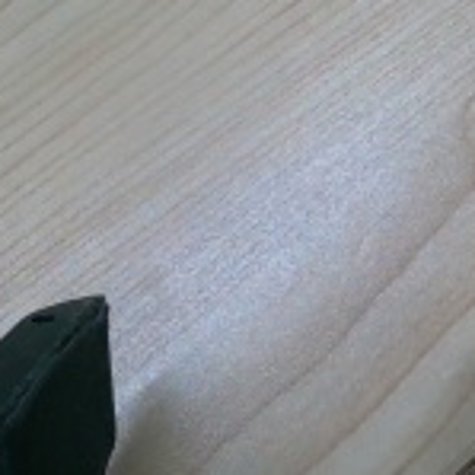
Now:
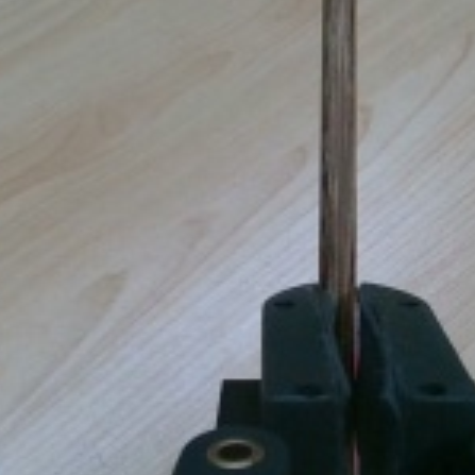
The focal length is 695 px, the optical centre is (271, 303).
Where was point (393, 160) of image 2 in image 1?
out of view
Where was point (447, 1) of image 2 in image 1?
out of view
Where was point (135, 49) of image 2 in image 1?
out of view
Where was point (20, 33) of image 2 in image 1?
out of view
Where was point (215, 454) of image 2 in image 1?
on the gripper
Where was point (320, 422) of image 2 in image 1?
on the gripper
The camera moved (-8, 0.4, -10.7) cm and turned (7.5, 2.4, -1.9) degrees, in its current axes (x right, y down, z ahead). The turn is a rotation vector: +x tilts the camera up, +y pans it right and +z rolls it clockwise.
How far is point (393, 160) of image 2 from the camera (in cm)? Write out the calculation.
In image 1: out of view, so can't triangulate
Depth by eye ≈ 25.7 cm
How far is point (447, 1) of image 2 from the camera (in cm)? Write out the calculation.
In image 1: out of view, so can't triangulate
Depth by eye ≈ 30.3 cm
